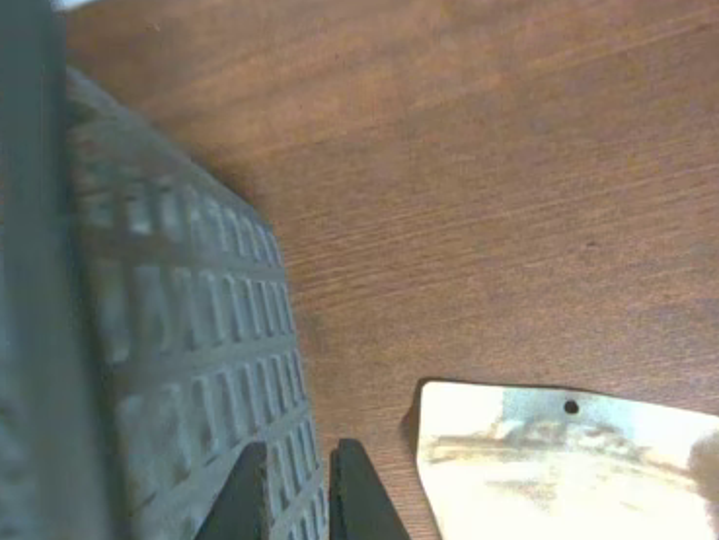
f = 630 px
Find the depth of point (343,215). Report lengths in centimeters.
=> 38.7 centimeters.
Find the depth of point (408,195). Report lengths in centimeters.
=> 37.9 centimeters.
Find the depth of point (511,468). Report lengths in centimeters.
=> 33.5 centimeters.
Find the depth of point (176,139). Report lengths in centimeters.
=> 41.5 centimeters.
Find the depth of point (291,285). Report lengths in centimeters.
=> 39.3 centimeters.
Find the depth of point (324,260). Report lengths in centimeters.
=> 38.9 centimeters.
